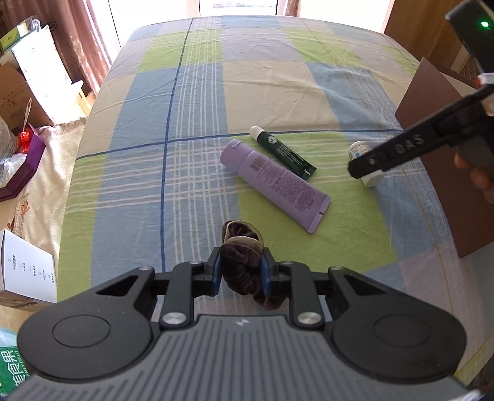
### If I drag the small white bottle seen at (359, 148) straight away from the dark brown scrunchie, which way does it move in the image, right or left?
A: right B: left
A

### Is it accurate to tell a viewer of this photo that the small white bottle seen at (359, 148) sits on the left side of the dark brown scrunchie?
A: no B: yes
A

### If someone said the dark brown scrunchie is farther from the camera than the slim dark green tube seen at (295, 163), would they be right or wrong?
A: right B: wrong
B

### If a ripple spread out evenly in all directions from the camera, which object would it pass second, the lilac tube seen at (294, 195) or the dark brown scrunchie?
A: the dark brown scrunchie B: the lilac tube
B

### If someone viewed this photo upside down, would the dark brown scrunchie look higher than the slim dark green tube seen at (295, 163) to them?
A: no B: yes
B

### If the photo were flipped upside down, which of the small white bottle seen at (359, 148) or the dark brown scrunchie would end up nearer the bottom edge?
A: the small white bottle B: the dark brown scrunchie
A

